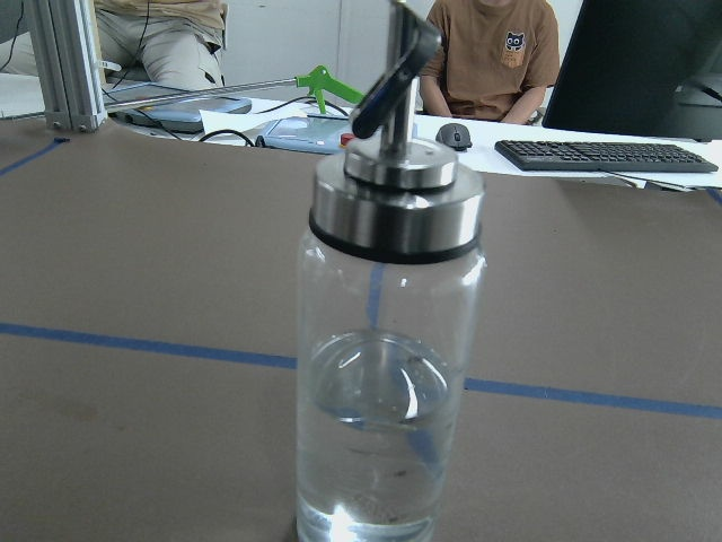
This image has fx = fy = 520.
deeper of the spot at pixel (526, 45) and the spot at pixel (196, 146) ... the spot at pixel (526, 45)
the spot at pixel (406, 198) camera range ... 0.14m
the spot at pixel (386, 180) depth ... 0.14m
the spot at pixel (77, 233) camera distance ... 0.44m
foreground pick, the spot at pixel (545, 400) vs the spot at pixel (142, 463) ... the spot at pixel (142, 463)
the spot at pixel (526, 45) to the spot at pixel (406, 198) straight line ... 1.97m
